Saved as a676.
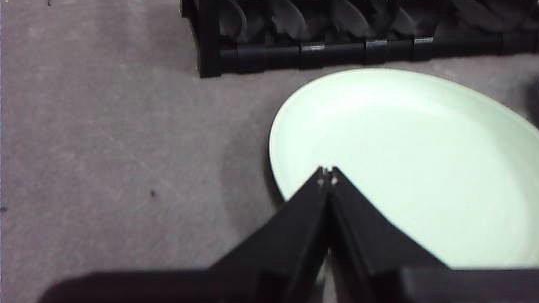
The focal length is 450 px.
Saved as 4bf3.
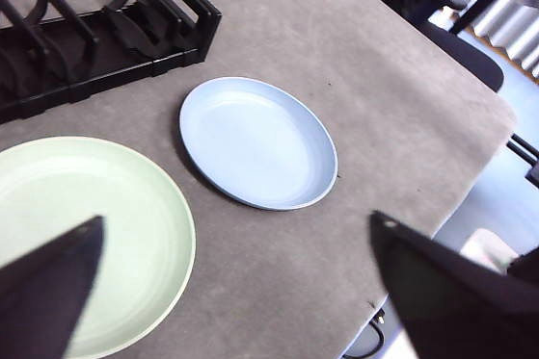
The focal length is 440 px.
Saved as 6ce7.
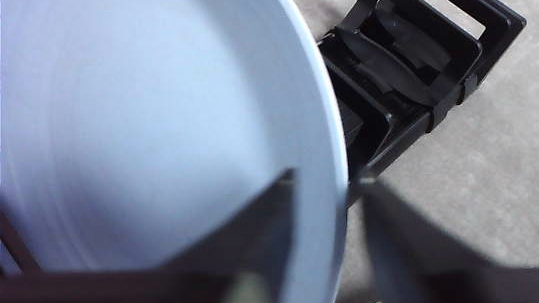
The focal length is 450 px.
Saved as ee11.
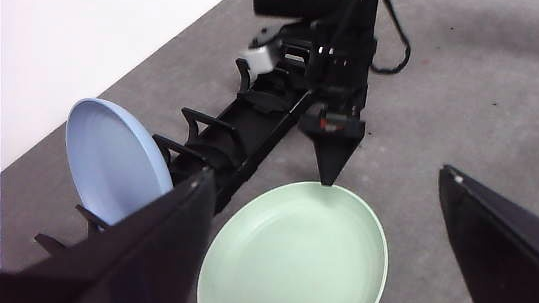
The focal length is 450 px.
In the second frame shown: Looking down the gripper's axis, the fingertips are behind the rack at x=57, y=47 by 38 cm.
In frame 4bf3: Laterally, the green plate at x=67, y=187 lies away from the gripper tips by 16 cm to the left.
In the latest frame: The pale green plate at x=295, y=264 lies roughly 39 cm from the fingertips.
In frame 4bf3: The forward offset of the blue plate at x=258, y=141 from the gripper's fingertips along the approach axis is 39 cm.
